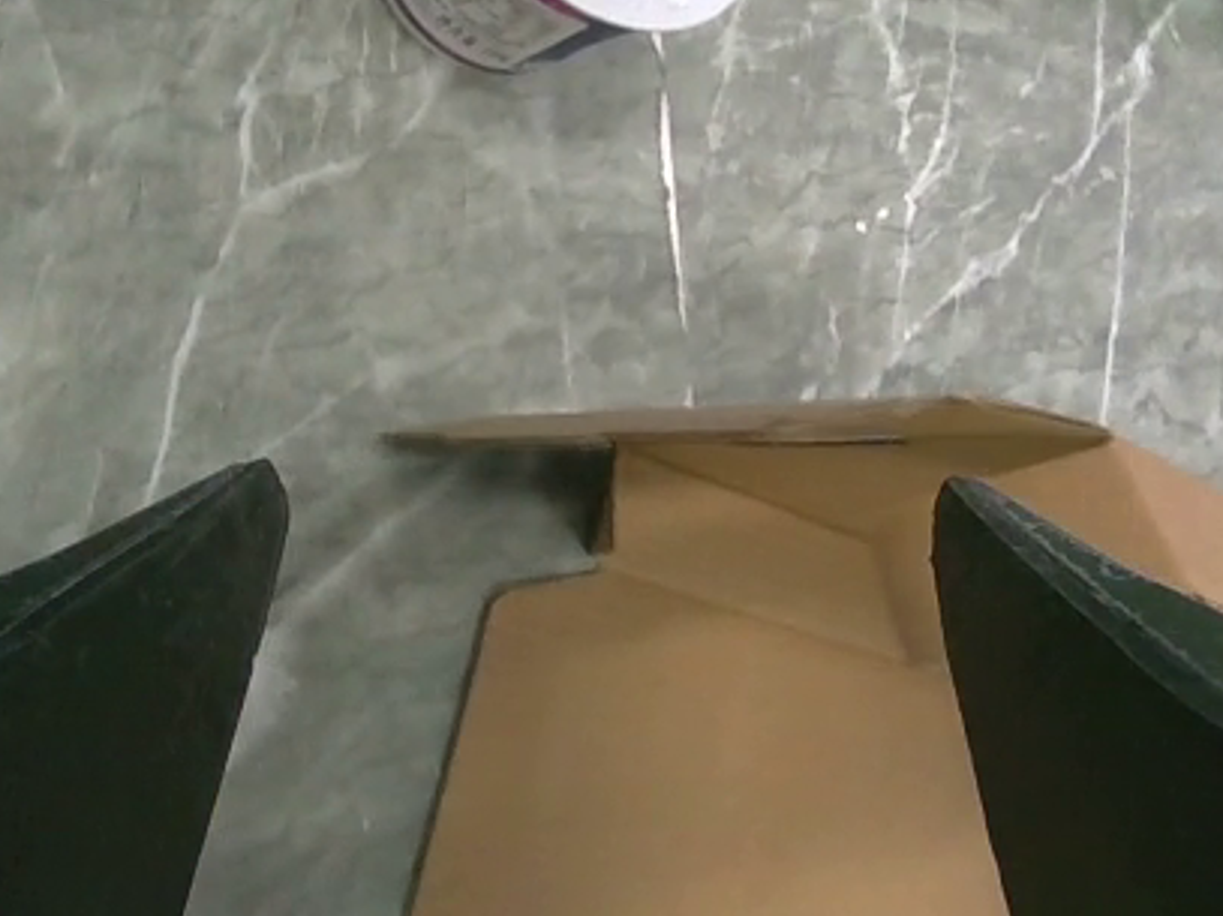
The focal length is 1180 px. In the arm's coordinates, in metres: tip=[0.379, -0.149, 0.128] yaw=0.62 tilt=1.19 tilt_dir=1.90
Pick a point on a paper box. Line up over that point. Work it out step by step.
Paper box: pixel (707, 860)
Spot straight below the gripper: (294, 537)
Gap right in the picture ≈ 0.099 m
Gap up in the picture ≈ -0.071 m
Picture right, in the arm's axes = (cos(yaw), sin(yaw)) = (cos(0.62), sin(0.62)) = (0.814, 0.581)
Picture up, in the arm's axes = (-sin(yaw), cos(yaw)) = (-0.581, 0.814)
Move = gap right × picture right + gap up × picture up = 0.099 × (0.814, 0.581) + (-0.071) × (-0.581, 0.814) = (0.122, 0.000) m
Target = tip + move = (0.379, -0.149) + (0.122, 0.000) = (0.501, -0.149) m
Length of the move = √(0.122² + 0.000²) = 0.122 m
Lined up already (within 0.02 m)? 0.122 ≥ 0.02, so no
